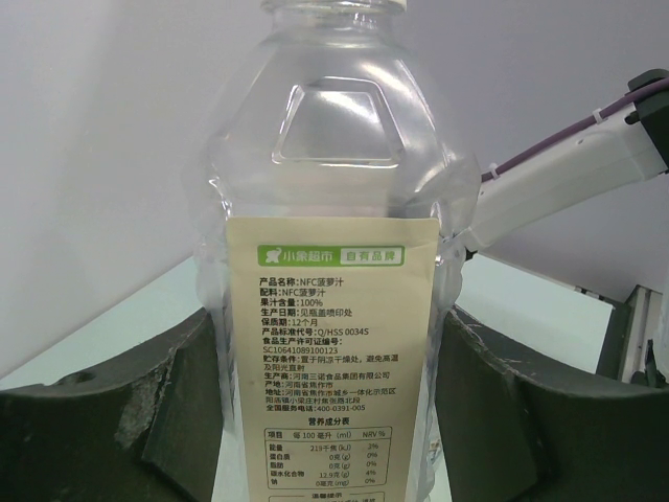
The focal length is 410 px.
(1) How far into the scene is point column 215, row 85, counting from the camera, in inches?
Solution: 28.3in
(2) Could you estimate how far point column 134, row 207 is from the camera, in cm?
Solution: 67.1cm
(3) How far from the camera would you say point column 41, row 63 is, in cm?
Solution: 49.9cm
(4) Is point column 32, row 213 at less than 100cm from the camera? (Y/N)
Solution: Y
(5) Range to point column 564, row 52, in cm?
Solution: 61.5cm
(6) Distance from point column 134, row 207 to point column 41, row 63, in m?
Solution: 0.236m
